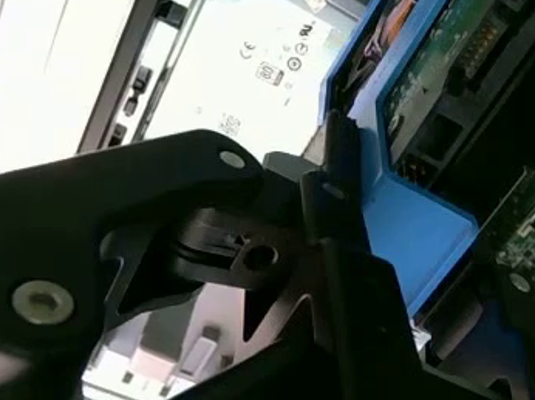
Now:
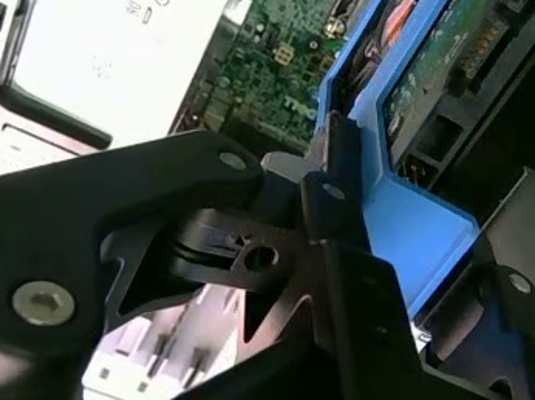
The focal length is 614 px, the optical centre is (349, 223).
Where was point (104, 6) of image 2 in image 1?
[239, 70]
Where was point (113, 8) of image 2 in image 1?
[248, 72]
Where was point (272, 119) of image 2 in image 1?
hidden
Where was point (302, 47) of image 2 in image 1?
hidden
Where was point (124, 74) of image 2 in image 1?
[251, 131]
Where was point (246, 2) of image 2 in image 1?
hidden
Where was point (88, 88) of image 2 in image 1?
hidden
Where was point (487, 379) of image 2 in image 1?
on the gripper
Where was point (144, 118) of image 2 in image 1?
hidden
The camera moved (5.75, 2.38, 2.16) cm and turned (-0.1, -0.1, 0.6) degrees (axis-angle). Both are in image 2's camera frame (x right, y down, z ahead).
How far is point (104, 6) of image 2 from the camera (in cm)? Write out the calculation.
Same point in image 1: (239, 70)
Lens distortion: small
Corrected for the turn = (239, 70) rotated by (0.1, 0.1, -0.6) degrees = (238, 70)
Shift in x = 238 - 104 = 134 px
Pixels from centre = 238 - 349 = -111 px
Depth = (focal length · move right - pixels from centre · move ahead) / shift = (614 · 5.75 - (-111) · 2.16) / 134 = (3530.5 - (-239.76)) / 134 = 3770.26 / 134 = 28.1 cm
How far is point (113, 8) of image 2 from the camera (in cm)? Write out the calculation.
Same point in image 1: (248, 72)
Lens distortion: small
Corrected for the turn = (248, 72) rotated by (0.1, 0.1, -0.6) degrees = (247, 72)
Shift in x = 247 - 113 = 134 px
Pixels from centre = 247 - 349 = -102 px
Depth = (focal length · move right - pixels from centre · move ahead) / shift = (614 · 5.75 - (-102) · 2.16) / 134 = (3530.5 - (-220.32)) / 134 = 3750.82 / 134 = 28.0 cm
